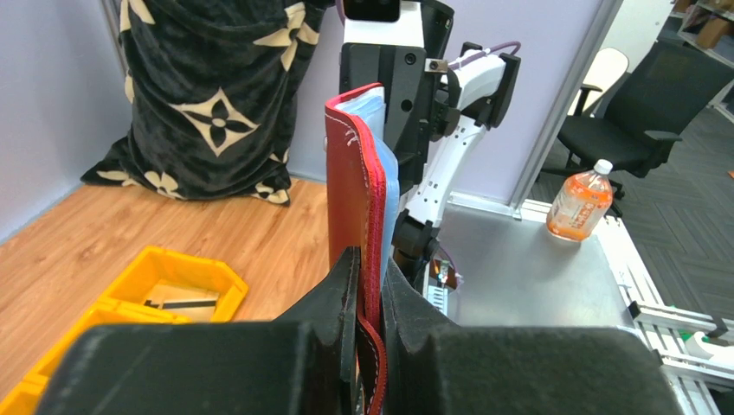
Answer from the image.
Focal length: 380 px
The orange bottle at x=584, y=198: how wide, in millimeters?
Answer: 107 millimeters
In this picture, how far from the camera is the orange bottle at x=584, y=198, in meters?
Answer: 0.813 meters
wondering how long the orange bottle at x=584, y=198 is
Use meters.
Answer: 0.202 meters
